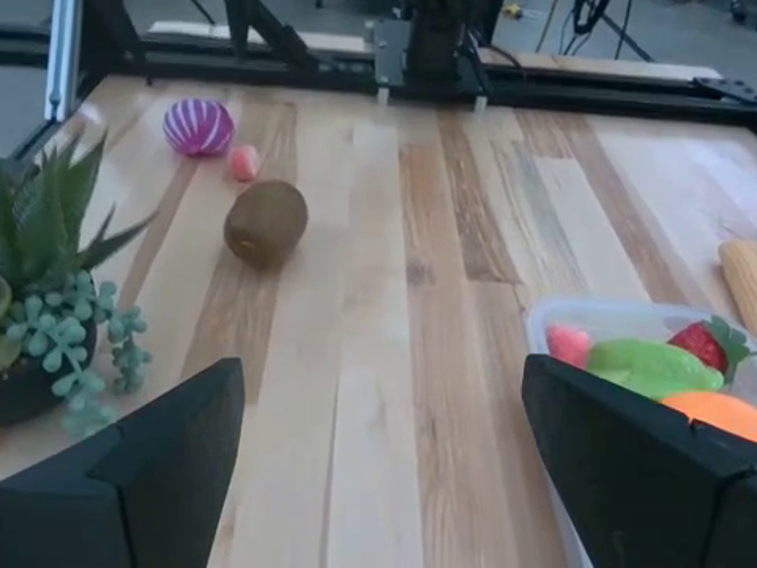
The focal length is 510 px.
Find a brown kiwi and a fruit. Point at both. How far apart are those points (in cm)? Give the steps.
Brown kiwi: at (265, 220), depth ≈ 33.5 cm
Fruit: at (566, 338), depth ≈ 26.7 cm
Offset in the image plane ≈ 18.1 cm
Depth offset = 33.5 − 26.7 = 6.8 cm
Straight-line distance = √(offset in the image plane² + depth offset²) = √(18.1² + 6.8²) = 19.3 cm
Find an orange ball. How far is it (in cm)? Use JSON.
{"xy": [710, 407], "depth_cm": 20.4}
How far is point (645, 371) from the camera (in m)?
0.241
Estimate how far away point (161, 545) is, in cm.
6.9
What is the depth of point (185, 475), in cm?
7.5
